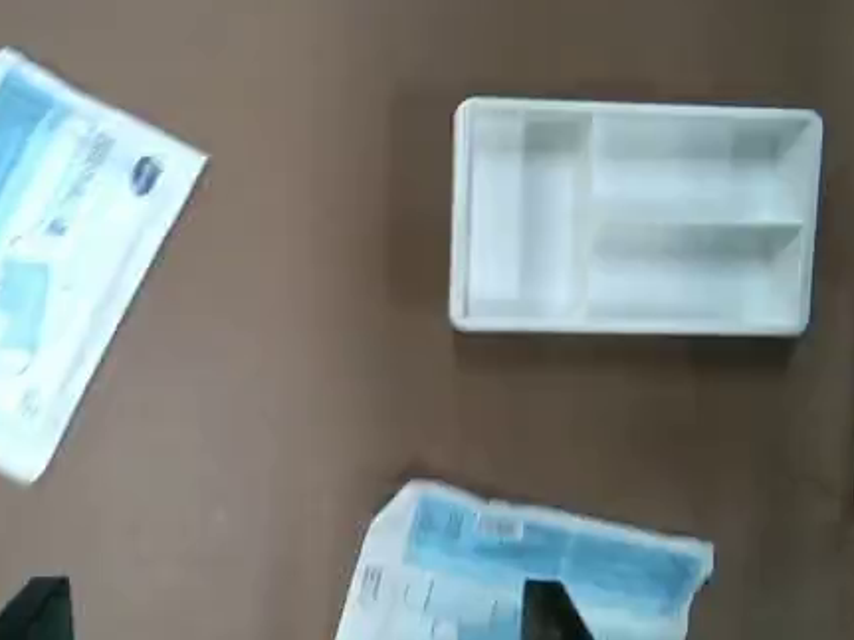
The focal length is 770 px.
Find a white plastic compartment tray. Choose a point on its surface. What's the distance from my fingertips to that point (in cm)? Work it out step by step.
Where the fingertips would meet: pixel (301, 591), depth ≈ 15.6 cm
White plastic compartment tray: pixel (609, 216), depth ≈ 51.7 cm
Forward = object depth - fingertip depth = 51.7 - 15.6 = 36.1 cm
Right of the fingertips ≈ 18.8 cm
Down from the fingertips ≈ -13.5 cm
Straight-line distance = √(forward² + right² + down²) = √(36.1² + 18.8² + (-13.5)²) = 42.9 cm
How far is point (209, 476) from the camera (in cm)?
52.2
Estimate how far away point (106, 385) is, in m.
0.514
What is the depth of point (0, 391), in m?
0.505
